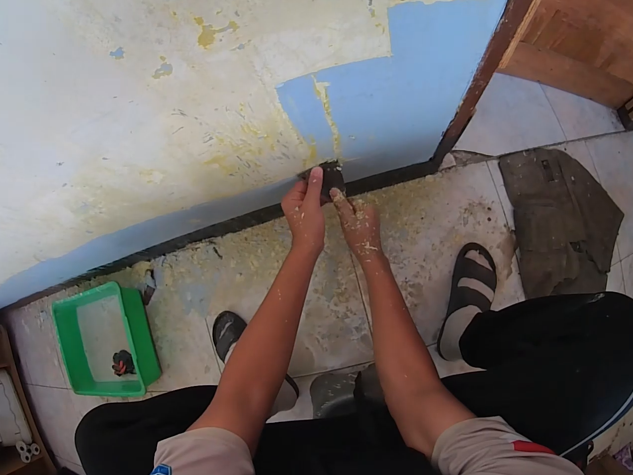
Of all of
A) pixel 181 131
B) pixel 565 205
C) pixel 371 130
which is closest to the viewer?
pixel 181 131

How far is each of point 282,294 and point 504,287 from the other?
0.544 meters

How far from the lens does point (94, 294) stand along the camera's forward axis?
664mm

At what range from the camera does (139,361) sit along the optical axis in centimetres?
63.5

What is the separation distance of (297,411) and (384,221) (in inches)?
20.29

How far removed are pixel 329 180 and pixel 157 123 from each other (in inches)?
11.80

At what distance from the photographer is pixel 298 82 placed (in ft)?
0.858

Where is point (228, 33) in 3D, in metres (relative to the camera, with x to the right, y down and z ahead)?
(-0.065, -0.147, 0.179)

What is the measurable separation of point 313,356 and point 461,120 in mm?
590

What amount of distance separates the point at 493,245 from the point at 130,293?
3.100 ft

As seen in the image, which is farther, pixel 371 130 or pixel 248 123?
pixel 371 130

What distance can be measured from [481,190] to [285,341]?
57.8cm

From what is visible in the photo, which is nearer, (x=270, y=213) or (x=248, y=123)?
(x=248, y=123)

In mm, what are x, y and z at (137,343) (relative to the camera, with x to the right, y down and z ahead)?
(-461, 271, 652)

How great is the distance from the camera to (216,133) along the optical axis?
0.311 m

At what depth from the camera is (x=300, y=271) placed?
1.521 ft

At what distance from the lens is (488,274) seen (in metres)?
0.606

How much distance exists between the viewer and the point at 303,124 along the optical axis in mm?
346

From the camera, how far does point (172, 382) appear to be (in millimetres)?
737

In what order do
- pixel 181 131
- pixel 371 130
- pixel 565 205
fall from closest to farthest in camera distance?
pixel 181 131, pixel 371 130, pixel 565 205

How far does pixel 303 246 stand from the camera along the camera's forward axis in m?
0.475

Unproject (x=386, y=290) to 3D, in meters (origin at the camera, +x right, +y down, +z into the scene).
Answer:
(0.112, 0.085, 0.478)
